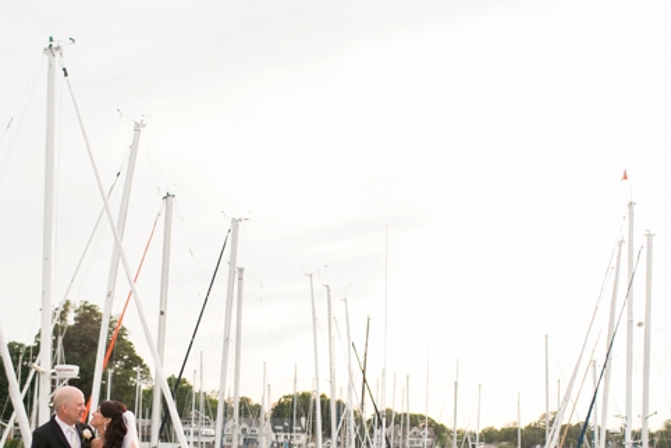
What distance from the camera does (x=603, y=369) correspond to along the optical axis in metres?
33.4

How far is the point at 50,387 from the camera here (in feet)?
70.6

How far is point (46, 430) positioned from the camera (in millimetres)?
7930

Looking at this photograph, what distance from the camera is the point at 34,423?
76.5 feet

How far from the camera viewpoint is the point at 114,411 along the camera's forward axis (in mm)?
8068

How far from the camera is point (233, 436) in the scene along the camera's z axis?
3441 cm

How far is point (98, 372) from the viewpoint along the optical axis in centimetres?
2444

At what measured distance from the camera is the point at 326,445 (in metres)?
78.3
